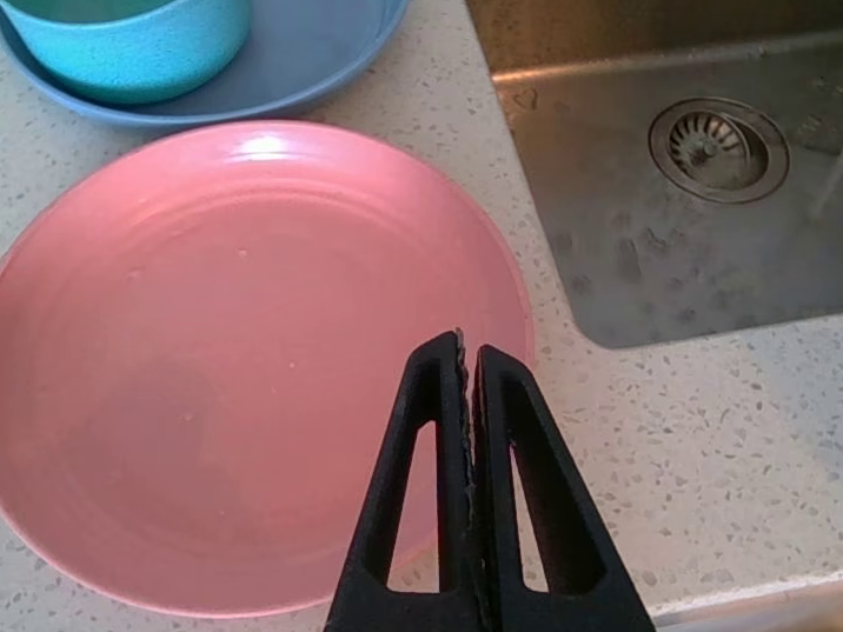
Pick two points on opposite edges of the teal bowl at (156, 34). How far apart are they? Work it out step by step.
True size ~ 9.9 cm
Edges: (19, 34), (247, 34)
Size in pixels = 247 - 19 = 228 px
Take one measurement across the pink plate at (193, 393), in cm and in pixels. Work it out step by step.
True size ~ 20.5 cm
Edges: (52, 563), (396, 149)
Size in pixels = sqrt((396 - 52)**2 + (563 - 149)**2) = 538 px
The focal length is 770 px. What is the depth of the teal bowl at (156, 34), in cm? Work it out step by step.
Distance from the camera = focal length * true size / size in pixels = 770 * 9.9 / 228 = 33.4 cm
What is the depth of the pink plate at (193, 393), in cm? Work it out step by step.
Distance from the camera = focal length * true size / size in pixels = 770 * 20.5 / 538 = 29.3 cm
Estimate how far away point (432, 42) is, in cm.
39.3
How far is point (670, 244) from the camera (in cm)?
61.0
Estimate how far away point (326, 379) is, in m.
0.30
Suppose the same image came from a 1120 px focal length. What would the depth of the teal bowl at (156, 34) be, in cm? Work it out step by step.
Distance from the camera = focal length * true size / size in pixels = 1120 * 9.9 / 228 = 48.6 cm
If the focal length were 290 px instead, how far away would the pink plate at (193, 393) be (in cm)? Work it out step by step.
Distance from the camera = focal length * true size / size in pixels = 290 * 20.5 / 538 = 11.1 cm
